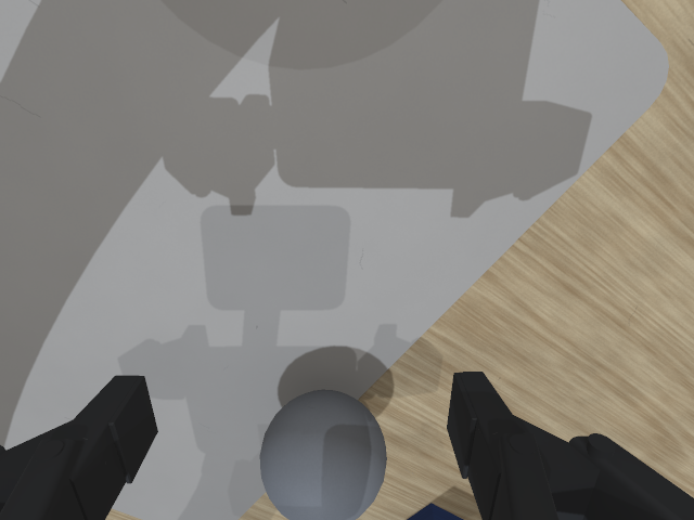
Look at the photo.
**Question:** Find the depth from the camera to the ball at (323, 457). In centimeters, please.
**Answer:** 16.2

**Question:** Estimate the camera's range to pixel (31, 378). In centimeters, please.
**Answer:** 20.4

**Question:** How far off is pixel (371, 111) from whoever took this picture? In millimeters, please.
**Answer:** 145

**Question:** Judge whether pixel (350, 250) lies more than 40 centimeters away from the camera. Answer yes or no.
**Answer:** no

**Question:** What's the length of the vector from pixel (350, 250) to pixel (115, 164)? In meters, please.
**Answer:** 0.095

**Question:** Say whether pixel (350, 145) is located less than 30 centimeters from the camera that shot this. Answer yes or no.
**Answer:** yes

